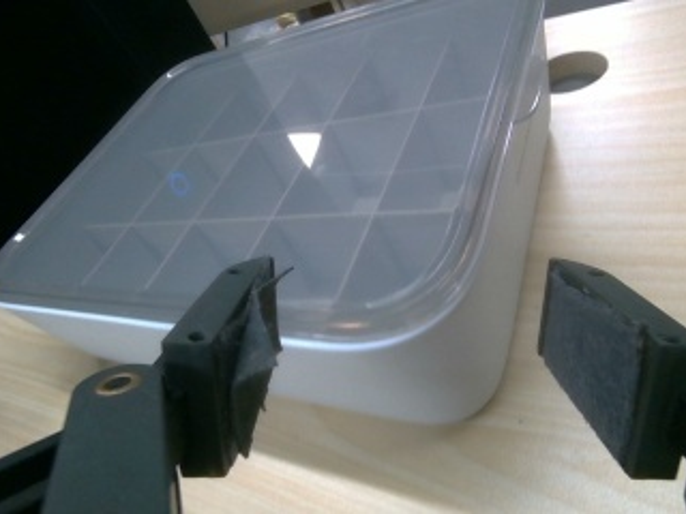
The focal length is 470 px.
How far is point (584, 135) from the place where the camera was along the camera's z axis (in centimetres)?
26.2

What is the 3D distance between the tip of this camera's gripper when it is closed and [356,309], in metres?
0.045

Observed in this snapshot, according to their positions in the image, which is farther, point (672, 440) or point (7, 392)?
point (7, 392)

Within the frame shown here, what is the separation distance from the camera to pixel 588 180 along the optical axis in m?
0.243

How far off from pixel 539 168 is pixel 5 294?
1.036ft

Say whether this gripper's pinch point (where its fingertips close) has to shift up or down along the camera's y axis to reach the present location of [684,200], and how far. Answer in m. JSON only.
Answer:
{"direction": "up", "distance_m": 0.033}

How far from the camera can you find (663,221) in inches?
8.25

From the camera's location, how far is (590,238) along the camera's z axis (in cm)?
22.2

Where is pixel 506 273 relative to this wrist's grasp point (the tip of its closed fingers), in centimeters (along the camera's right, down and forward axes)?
(5.4, 0.0, 7.9)

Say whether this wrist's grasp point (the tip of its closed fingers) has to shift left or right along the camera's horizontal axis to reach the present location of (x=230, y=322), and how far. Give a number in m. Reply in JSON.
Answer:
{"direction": "left", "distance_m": 0.033}

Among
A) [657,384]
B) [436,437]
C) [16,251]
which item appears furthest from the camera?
[16,251]

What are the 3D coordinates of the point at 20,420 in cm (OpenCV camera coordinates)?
(-23.9, 12.2, 35.6)

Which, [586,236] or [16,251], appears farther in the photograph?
[16,251]

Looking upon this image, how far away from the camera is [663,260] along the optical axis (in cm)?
19.9

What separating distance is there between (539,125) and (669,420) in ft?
0.667

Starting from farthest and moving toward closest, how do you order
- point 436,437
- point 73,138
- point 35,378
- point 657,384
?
point 73,138 → point 35,378 → point 436,437 → point 657,384

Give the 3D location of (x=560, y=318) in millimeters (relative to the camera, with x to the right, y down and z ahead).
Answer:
(43, 12, 90)

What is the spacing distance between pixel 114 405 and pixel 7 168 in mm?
1020

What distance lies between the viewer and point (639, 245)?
8.21 inches

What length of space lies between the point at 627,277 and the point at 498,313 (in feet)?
0.233

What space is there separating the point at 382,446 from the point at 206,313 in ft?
0.526

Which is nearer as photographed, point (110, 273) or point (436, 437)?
point (436, 437)

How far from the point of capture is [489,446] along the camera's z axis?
18.9 cm

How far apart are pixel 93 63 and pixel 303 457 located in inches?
43.50

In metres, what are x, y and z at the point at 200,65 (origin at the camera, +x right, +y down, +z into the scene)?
(-0.122, -0.164, 0.404)

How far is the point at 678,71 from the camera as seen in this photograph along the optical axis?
25.7 centimetres

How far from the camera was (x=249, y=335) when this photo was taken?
0.082 metres
